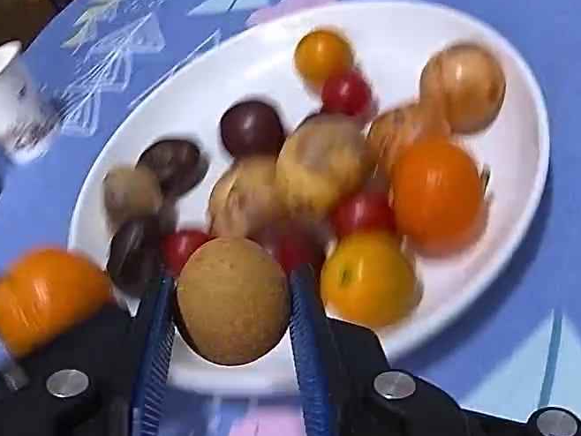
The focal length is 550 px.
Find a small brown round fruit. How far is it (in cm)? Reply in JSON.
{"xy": [232, 300], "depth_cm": 11.1}
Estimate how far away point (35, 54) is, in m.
0.621
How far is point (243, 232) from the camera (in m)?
0.245
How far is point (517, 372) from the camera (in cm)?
17.8
